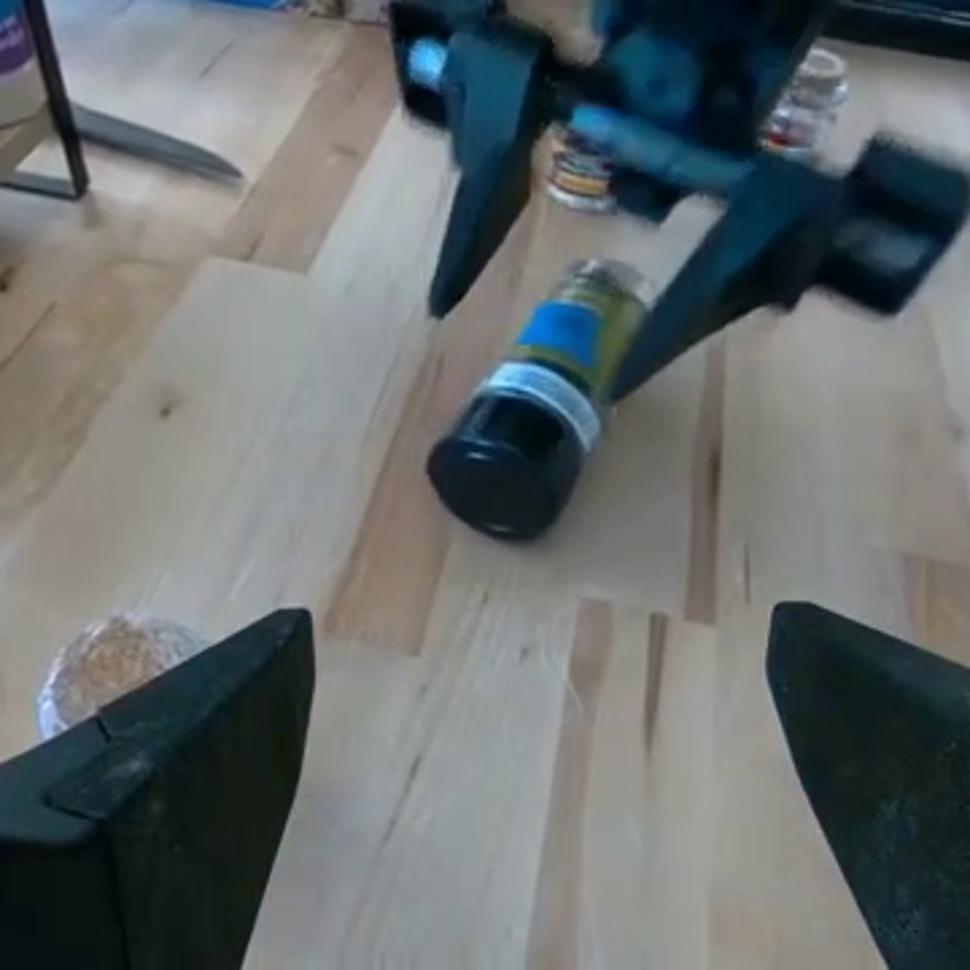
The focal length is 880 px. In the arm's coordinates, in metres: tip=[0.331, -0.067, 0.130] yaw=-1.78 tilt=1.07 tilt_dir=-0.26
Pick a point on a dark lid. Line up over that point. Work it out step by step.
Dark lid: at (521, 443)
Where the gripper would land: (443, 939)
Gap right in the image ≈ 0.019 m
Gap up in the image ≈ 0.123 m
Image right, in the arm's axes = (cos(yaw), sin(yaw)) = (cos(-1.78), sin(-1.78)) = (-0.208, -0.978)
Image up, in the arm's axes = (-sin(yaw), cos(yaw)) = (0.978, -0.208)
Move = gap right × image right + gap up × image up = 0.019 × (-0.208, -0.978) + 0.123 × (0.978, -0.208) = (0.116, -0.044) m
Goal = tip + move = (0.331, -0.067) + (0.116, -0.044) = (0.447, -0.111) m
Length of the move = √(0.116² + (-0.044)²) = 0.124 m
Lined up before moving (within 0.02 m)? 0.124 ≥ 0.02, so no
